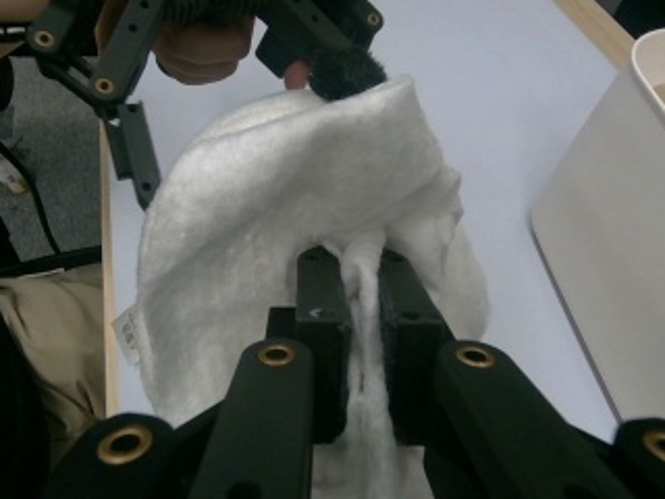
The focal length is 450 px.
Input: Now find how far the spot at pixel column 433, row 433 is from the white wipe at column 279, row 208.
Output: 52 millimetres
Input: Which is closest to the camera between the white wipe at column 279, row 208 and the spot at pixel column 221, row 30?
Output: the white wipe at column 279, row 208
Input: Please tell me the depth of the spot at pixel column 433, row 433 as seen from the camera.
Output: 73 millimetres
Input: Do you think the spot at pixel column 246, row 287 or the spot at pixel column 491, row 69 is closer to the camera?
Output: the spot at pixel column 246, row 287
